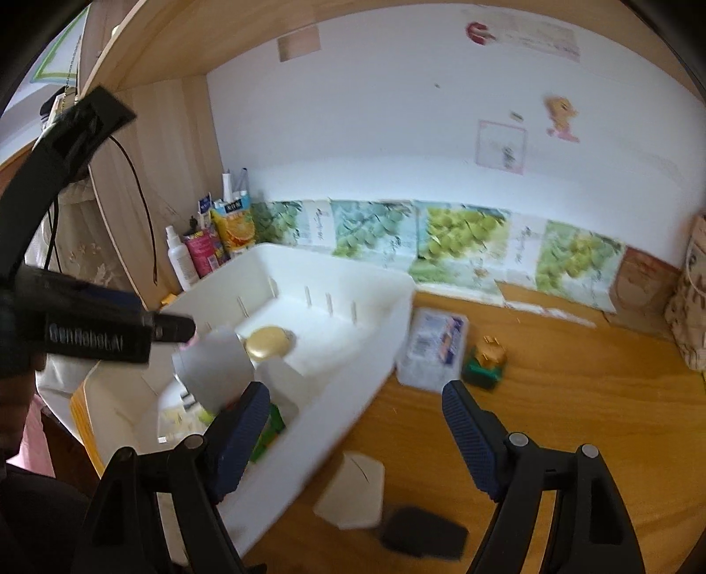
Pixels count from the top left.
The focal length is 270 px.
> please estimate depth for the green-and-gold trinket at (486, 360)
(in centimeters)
Maybe 23 centimeters.
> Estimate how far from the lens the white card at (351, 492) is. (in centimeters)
Approximately 17 centimeters.
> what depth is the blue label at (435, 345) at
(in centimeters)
26 centimeters.
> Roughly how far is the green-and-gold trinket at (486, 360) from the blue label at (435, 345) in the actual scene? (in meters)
Estimated: 0.05 meters.
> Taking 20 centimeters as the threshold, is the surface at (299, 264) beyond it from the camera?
yes
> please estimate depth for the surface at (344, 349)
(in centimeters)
Its depth is about 31 centimeters.
